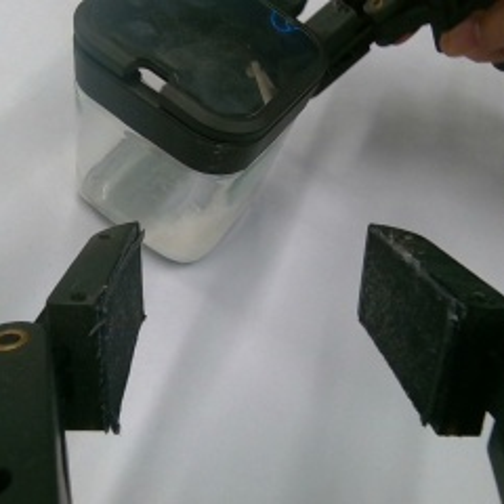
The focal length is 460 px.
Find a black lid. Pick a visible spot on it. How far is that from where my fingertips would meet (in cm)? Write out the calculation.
Where the fingertips would meet: at (249, 278), depth ≈ 11.2 cm
Black lid: at (236, 57), depth ≈ 15.3 cm
Ahead = object depth − fingertip depth = 15.3 − 11.2 = 4.1 cm
Right of the fingertips ≈ 0.0 cm
Down from the fingertips ≈ -7.2 cm
Total distance = √(ahead² + right² + down²) = √(4.1² + 0.0² + (-7.2)²) = 8.3 cm
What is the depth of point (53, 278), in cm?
18.8
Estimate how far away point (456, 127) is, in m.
0.301
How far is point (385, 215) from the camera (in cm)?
24.8
